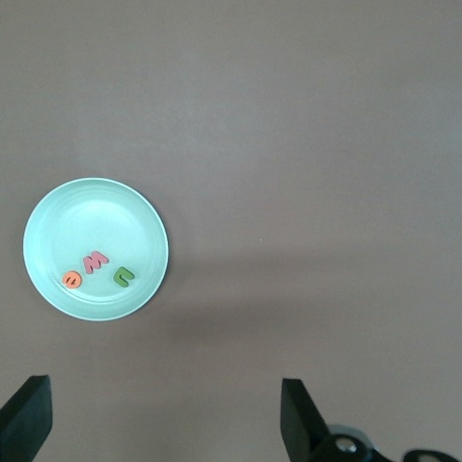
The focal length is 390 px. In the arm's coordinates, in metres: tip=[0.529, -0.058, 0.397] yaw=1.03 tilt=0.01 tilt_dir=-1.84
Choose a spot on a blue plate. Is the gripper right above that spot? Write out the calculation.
Blue plate: at (95, 245)
Going straight down, the gripper lands at: (189, 252)
Gap right in the picture ~ -0.133 m
Gap up in the picture ~ 0.013 m
Picture right, in the arm's axes = (cos(yaw), sin(yaw)) = (cos(1.03), sin(1.03)) = (0.515, 0.857)
Picture up, in the arm's axes = (-sin(yaw), cos(yaw)) = (-0.857, 0.515)
Move = gap right * picture right + gap up * picture up = -0.133 * (0.515, 0.857) + 0.013 * (-0.857, 0.515) = (-0.080, -0.107) m
Goal = tip + move = (0.529, -0.058) + (-0.080, -0.107) = (0.449, -0.165) m
Length of the move = sqrt((-0.080)**2 + (-0.107)**2) = 0.134 m
Lined up (within 0.02 m)? 0.134 >= 0.02, so no
